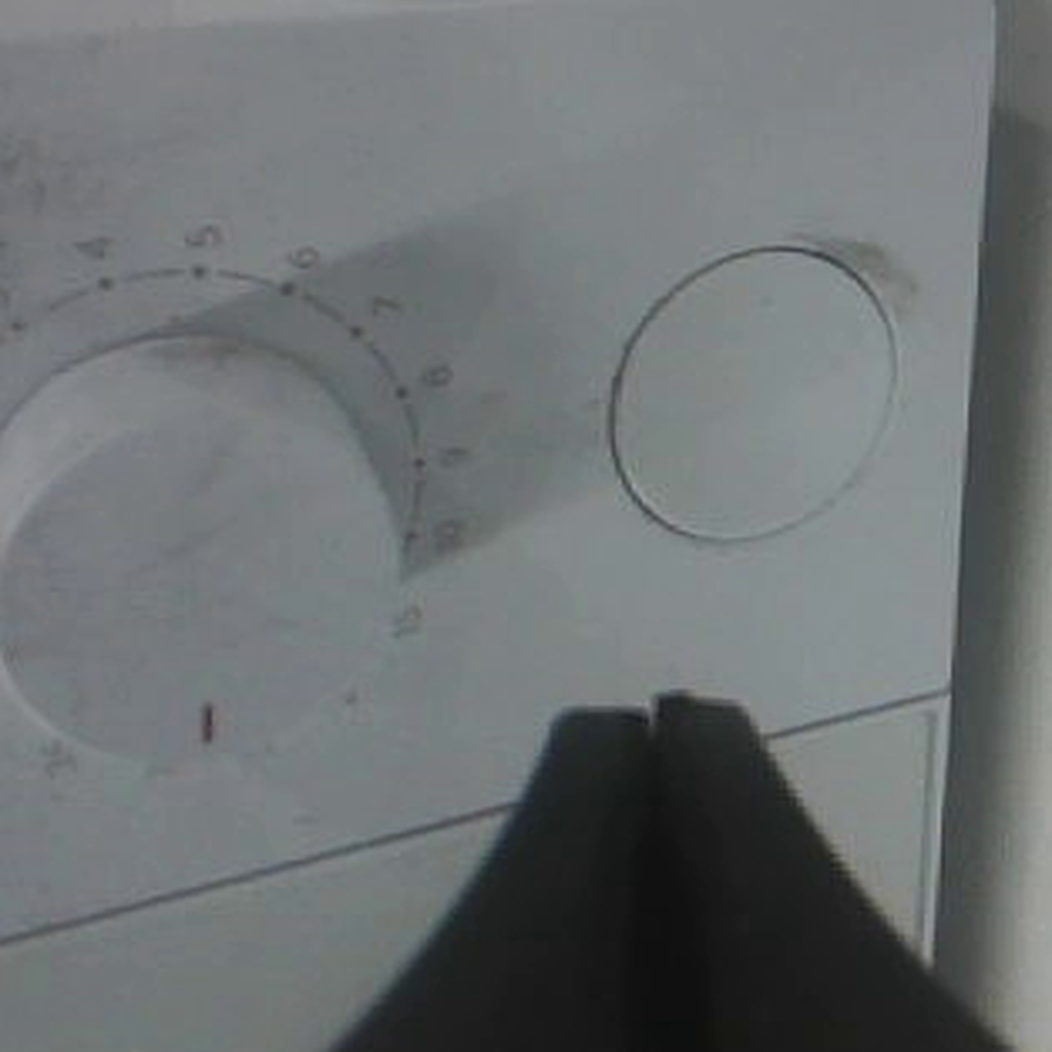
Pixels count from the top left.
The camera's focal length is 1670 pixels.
(1) To move the dial farther from the middle of the picture, which way would it have to go, left or right?
Solution: left
(2) Scanning the image from left to right, is the round button near (751, 394) passed before the dial?
Solution: no
(3) Poking the round button near (751, 394) so it moves toward the image's vertical centre line: left or right side?
Solution: right
